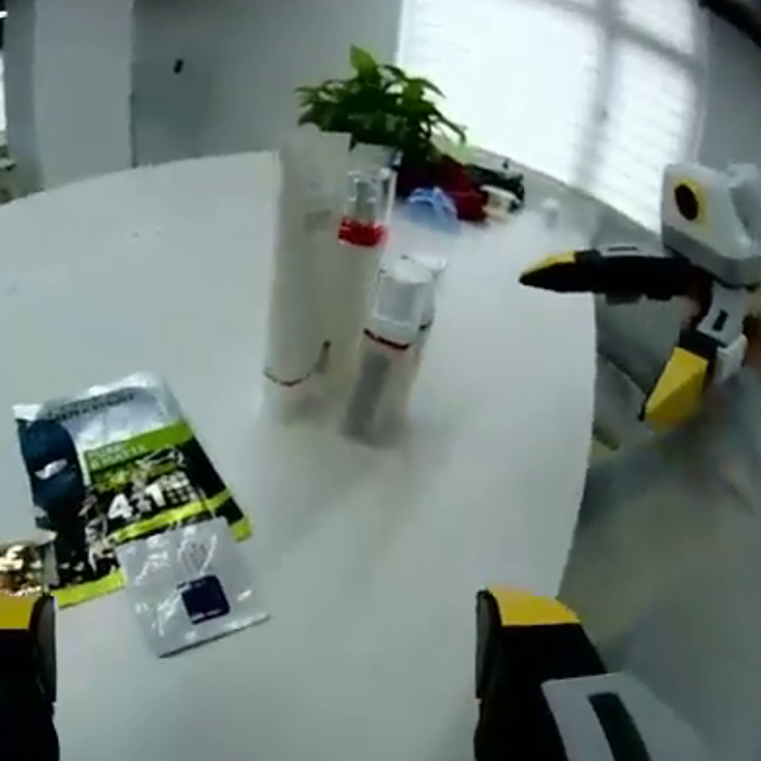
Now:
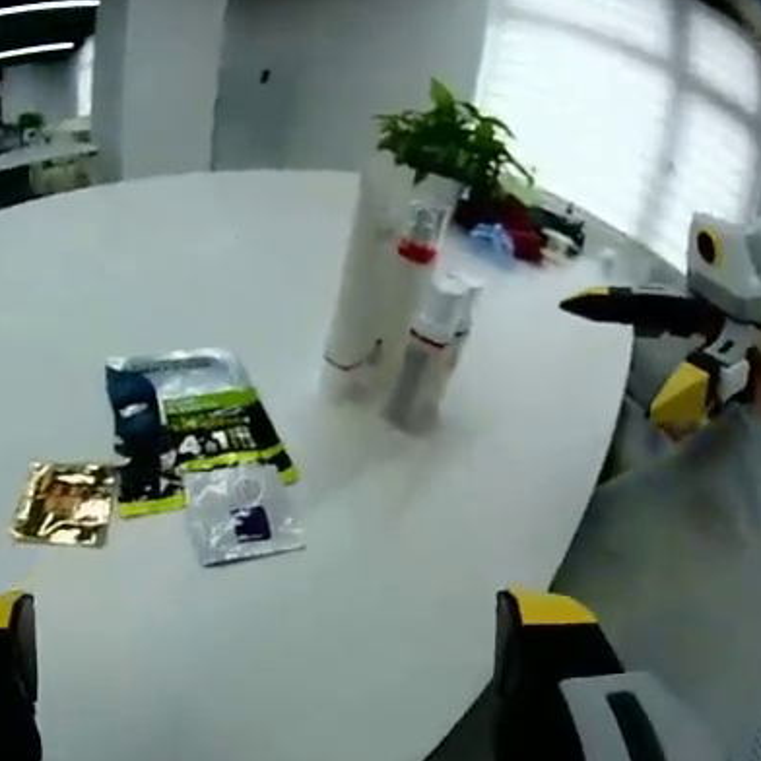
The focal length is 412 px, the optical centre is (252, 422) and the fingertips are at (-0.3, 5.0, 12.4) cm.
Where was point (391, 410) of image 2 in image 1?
[350, 425]
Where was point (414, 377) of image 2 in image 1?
[375, 385]
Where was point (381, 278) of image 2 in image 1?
[319, 269]
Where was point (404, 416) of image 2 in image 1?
[366, 429]
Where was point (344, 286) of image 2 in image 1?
[277, 283]
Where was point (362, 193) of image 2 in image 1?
[284, 169]
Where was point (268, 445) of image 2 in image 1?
[212, 493]
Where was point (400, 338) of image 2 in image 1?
[352, 339]
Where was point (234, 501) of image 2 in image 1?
[180, 573]
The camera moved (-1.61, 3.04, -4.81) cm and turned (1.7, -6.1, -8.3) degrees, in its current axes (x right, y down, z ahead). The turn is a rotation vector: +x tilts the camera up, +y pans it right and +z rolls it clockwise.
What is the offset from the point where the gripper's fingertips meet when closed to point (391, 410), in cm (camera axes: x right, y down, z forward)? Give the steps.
Same point in image 1: (350, 425)
Lens distortion: small
Corrected for the turn = (350, 425) rotated by (-1.7, 6.1, 8.3) degrees = (395, 455)
Shift in y = 455 − 410 = 45 px
Pixels from centre = 455 − 422 = 33 px
Depth = (focal length × move down − pixels from centre × move ahead) / shift = (412 × 3.04 − 33 × (-4.81)) / 45 = (1252.48 − (-158.73)) / 45 = 1411.21 / 45 = 31.4 cm
Right of the camera ≈ 10.9 cm
Down from the camera ≈ -0.9 cm
Offset = (right, down, depth) − fingertips = (10.9, -0.9, 31.4) − (-0.3, 5.0, 12.4) = (11.2, -5.9, 19.0) cm
Between the fingers? no
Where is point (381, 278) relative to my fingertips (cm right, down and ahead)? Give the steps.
Same point in image 1: (319, 269)
Lens distortion: too large to triangulate
Depth by eye ≈ 27.2 cm
Right of the camera ≈ 9.2 cm
Down from the camera ≈ -10.3 cm
Offset = (right, down, depth) − fingertips = (9.2, -10.3, 27.2) − (-0.3, 5.0, 12.4) = (9.5, -15.3, 14.8) cm
Between the fingers? no
